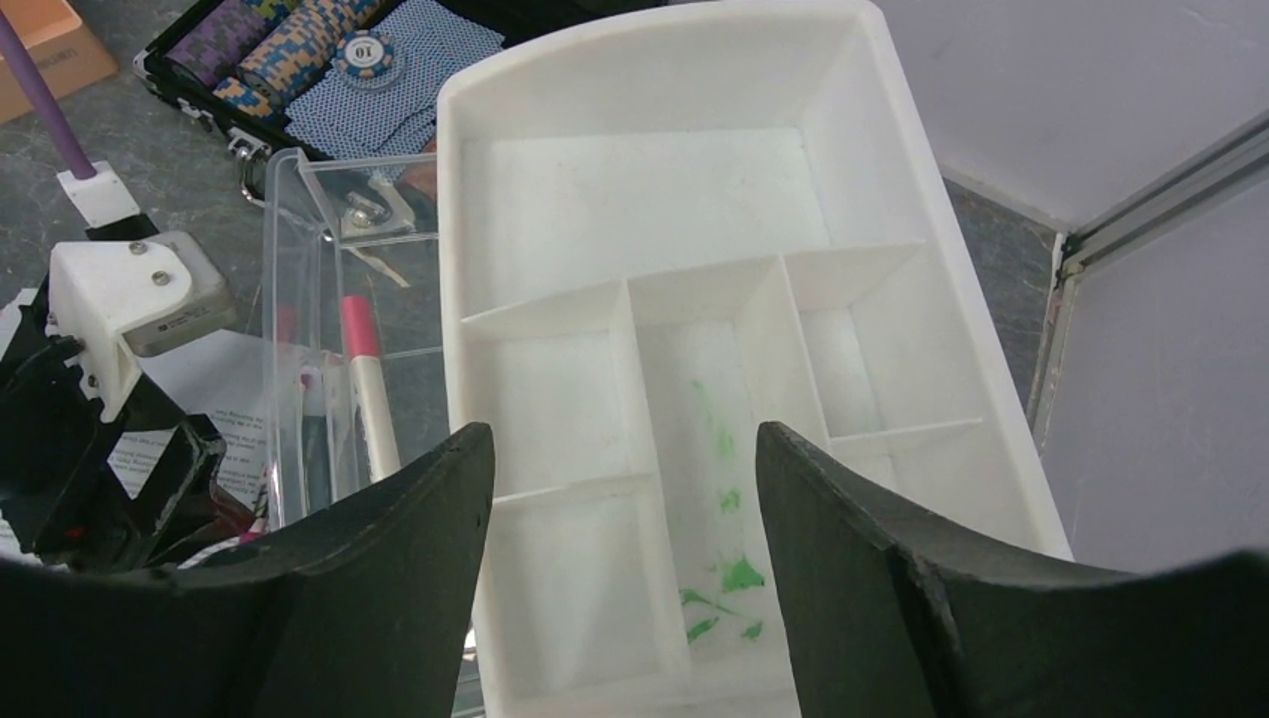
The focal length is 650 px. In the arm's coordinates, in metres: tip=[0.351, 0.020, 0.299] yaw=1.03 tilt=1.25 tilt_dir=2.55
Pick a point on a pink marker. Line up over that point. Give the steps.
Pink marker: pixel (358, 322)
Spot straight below the gripper: (595, 484)
Error right in the image ≈ -0.102 m
Error up in the image ≈ 0.082 m
Image right, in the arm's axes = (cos(yaw), sin(yaw)) = (cos(1.03), sin(1.03)) = (0.515, 0.857)
Image up, in the arm's axes = (-sin(yaw), cos(yaw)) = (-0.857, 0.515)
Move = error right * image right + error up * image up = -0.102 * (0.515, 0.857) + 0.082 * (-0.857, 0.515) = (-0.123, -0.045) m
Target = tip + move = (0.351, 0.020) + (-0.123, -0.045) = (0.228, -0.025) m
Distance to move = sqrt((-0.123)^2 + (-0.045)^2) = 0.131 m
Lined up before moving (within 0.02 m)? 0.131 >= 0.02, so no
